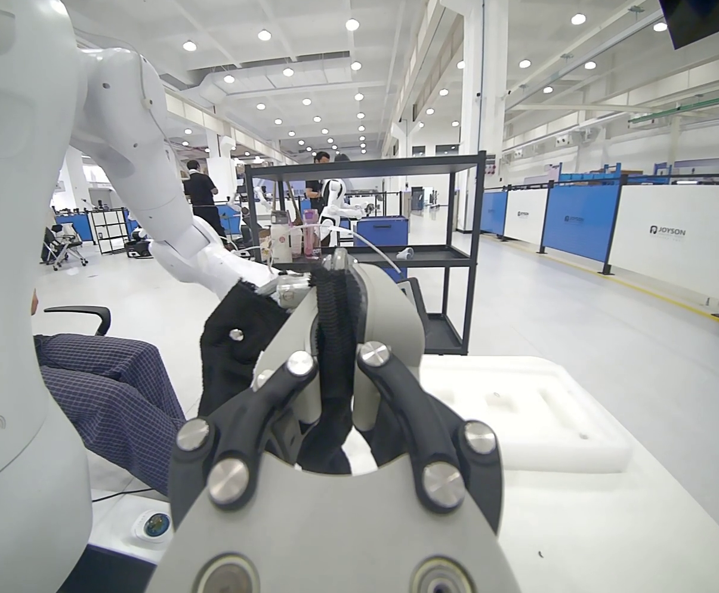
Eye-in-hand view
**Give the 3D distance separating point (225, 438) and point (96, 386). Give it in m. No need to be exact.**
0.90 m

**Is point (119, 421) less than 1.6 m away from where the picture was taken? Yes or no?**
Yes

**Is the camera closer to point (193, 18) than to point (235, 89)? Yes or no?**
Yes

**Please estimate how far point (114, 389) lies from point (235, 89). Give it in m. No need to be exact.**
7.03 m

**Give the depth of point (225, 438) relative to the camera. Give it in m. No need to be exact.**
0.07 m

